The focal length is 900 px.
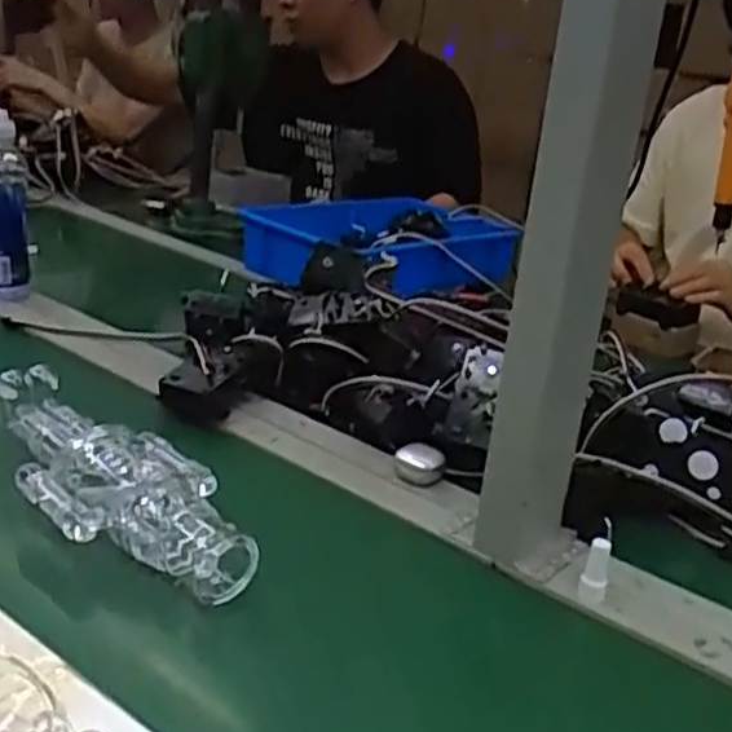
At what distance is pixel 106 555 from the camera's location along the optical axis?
665mm

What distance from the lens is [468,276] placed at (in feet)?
4.422

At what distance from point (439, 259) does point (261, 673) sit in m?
0.737

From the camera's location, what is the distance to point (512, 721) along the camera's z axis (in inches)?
28.93

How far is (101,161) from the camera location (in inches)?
69.74

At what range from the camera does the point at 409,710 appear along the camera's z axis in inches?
29.20

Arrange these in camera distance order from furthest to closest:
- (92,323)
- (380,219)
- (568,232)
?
(380,219) → (92,323) → (568,232)

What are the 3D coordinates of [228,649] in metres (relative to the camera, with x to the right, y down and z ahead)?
(-0.108, 0.223, 0.717)

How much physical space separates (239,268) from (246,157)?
1.346 feet

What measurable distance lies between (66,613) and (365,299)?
1.461 ft

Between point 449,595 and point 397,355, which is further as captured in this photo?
point 397,355

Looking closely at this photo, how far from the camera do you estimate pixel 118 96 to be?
1.961 meters

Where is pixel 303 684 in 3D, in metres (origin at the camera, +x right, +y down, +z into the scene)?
(-0.050, 0.257, 0.733)

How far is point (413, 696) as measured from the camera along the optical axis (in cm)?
73.9

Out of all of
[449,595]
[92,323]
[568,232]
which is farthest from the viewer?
[92,323]

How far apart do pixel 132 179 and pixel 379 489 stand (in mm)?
1236

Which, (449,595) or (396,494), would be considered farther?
(396,494)

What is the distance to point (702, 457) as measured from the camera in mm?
809

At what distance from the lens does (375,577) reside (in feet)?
2.363

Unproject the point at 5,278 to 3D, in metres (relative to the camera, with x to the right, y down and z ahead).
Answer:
(-0.447, -0.109, 1.128)

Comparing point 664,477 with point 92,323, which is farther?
point 92,323

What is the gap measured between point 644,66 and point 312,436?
470 mm

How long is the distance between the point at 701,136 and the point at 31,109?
1586 mm
